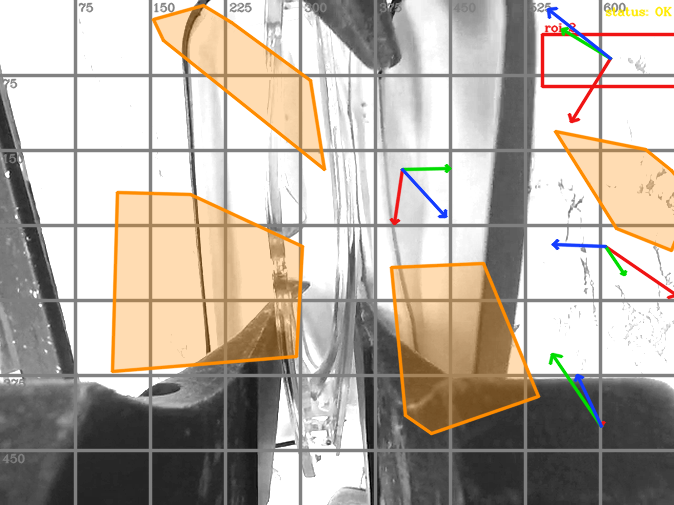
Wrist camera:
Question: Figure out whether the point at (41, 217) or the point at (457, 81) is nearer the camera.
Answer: point at (457, 81)

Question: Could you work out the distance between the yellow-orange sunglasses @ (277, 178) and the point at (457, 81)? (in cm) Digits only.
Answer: 6.2

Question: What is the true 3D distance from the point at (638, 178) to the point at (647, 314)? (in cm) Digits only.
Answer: 4.3

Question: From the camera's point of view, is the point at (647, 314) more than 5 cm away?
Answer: Yep

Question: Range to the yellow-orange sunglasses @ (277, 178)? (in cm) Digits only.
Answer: 12.8

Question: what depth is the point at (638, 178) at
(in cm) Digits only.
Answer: 12.2

